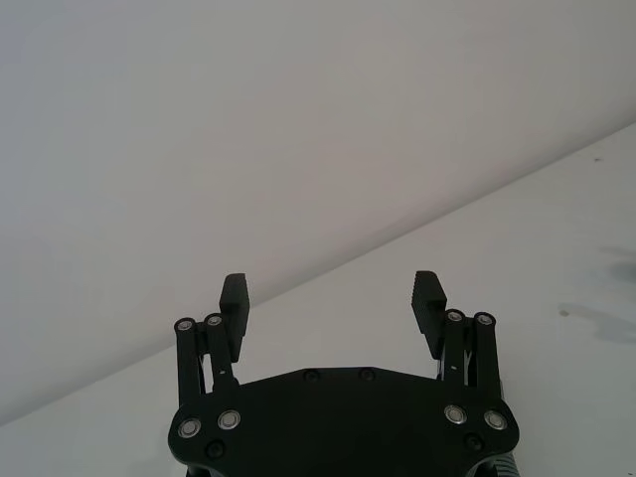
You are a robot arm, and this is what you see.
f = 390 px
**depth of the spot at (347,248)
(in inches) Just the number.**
17.4

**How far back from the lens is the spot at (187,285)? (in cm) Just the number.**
35.7

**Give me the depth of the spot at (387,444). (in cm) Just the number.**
9.1

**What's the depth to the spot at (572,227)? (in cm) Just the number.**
39.7

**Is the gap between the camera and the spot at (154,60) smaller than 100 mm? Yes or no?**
no

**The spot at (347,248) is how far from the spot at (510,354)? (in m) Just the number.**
0.210

